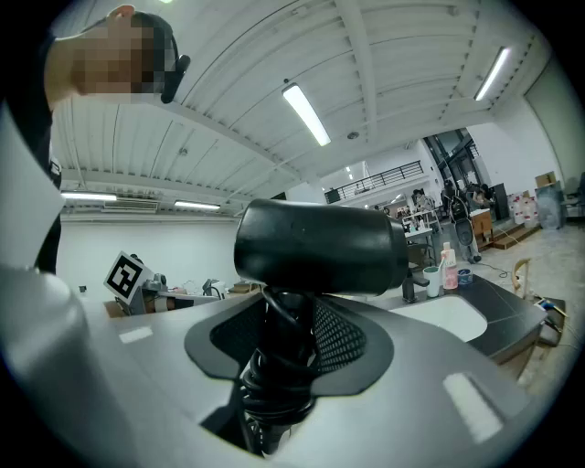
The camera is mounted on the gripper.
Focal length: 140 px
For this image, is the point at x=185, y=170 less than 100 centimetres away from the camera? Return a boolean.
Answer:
false
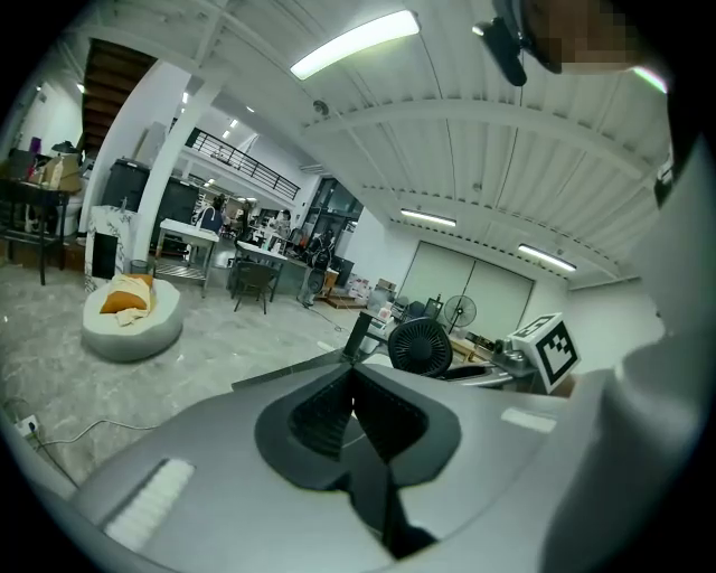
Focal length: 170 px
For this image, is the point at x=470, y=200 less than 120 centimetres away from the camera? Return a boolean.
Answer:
false
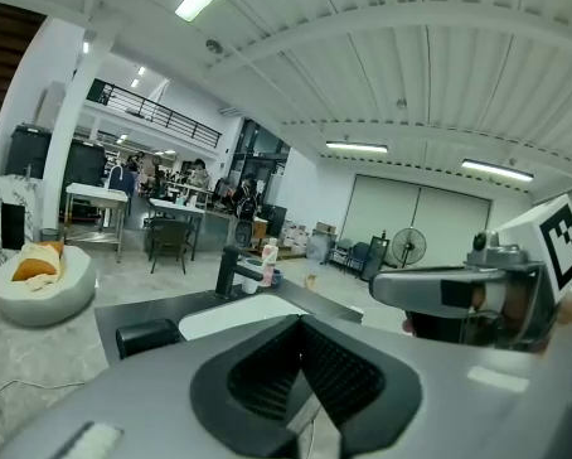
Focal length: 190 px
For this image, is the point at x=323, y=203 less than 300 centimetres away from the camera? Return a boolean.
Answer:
false
